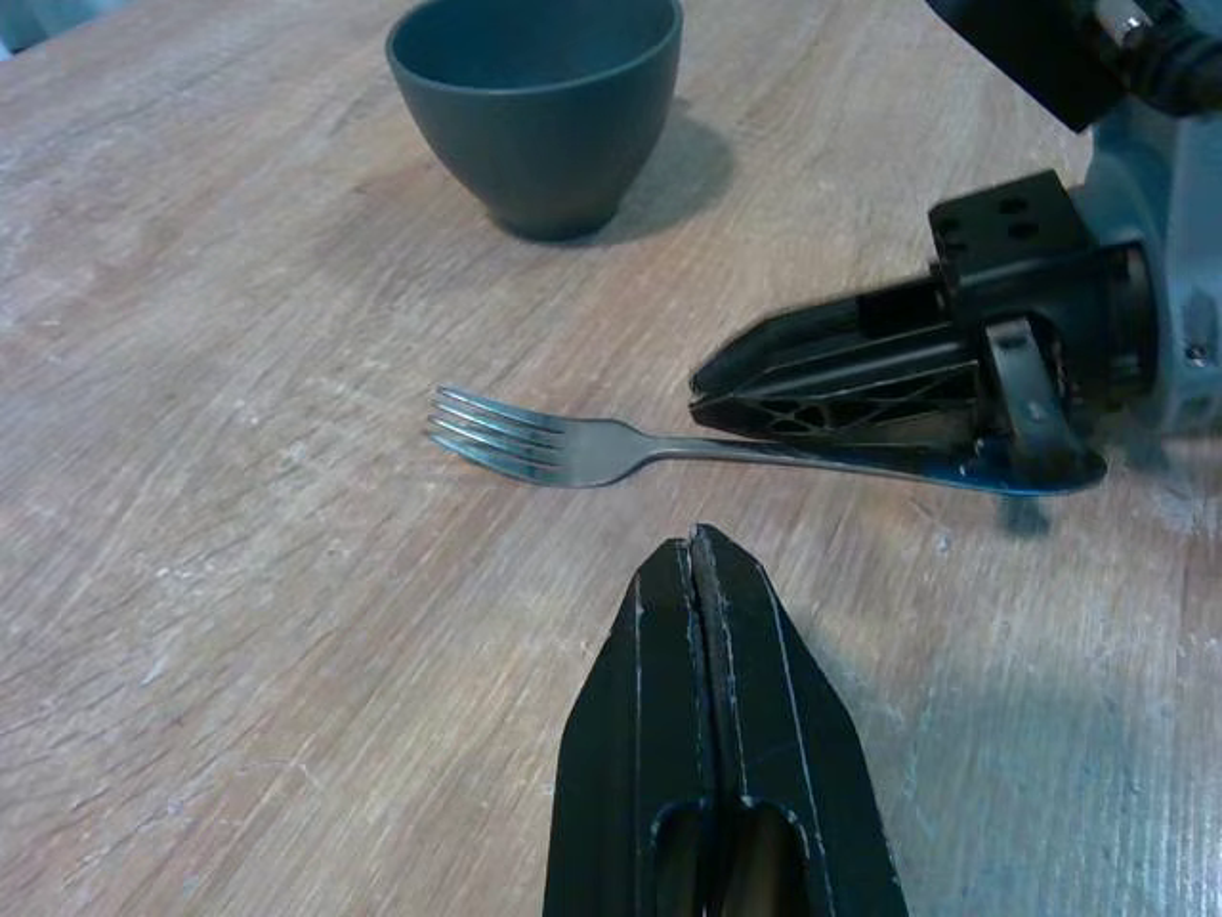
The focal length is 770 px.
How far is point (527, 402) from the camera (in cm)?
22.6
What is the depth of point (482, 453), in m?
0.21
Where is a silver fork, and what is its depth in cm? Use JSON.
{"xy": [548, 449], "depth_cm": 21.3}
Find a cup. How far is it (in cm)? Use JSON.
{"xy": [537, 96], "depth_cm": 21.6}
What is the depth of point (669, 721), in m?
0.07
